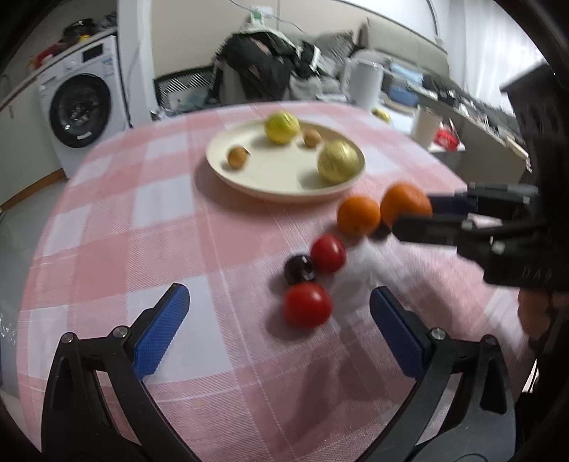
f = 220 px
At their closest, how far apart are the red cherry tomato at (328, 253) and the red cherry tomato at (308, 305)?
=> Approx. 2.5 cm
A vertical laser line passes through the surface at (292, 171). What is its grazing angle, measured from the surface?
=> Approx. 89°
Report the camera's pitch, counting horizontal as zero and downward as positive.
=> Approx. 49°
